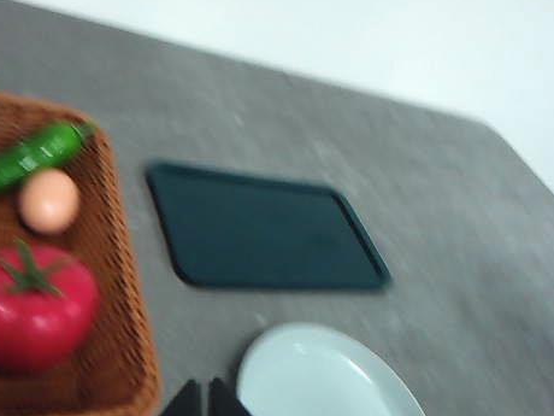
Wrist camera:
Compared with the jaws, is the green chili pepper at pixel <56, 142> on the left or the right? Left.
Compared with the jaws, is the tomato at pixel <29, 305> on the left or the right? Left.
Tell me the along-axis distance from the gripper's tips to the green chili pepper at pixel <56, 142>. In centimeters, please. 34.1 centimeters.
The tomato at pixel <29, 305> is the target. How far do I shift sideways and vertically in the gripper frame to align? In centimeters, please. Left by 10.3 centimeters, then down by 6.3 centimeters.
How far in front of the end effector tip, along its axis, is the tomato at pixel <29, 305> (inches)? 7.2 inches.
